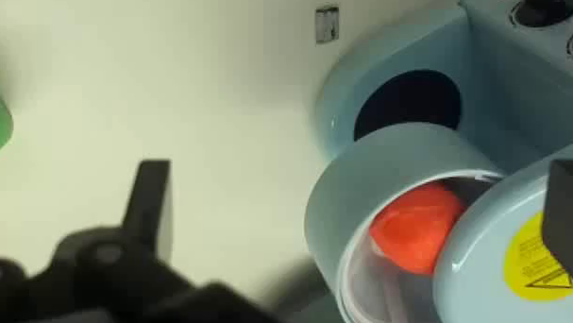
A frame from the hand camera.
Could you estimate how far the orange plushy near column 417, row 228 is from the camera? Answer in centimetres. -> 37.1 centimetres
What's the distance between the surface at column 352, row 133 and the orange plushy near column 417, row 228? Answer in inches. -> 6.0 inches
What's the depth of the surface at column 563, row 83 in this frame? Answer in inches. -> 16.2 inches
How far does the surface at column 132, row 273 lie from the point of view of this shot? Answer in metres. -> 0.111 metres
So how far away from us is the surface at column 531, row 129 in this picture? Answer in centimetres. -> 48.5 centimetres
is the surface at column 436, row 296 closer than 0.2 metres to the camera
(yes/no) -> no
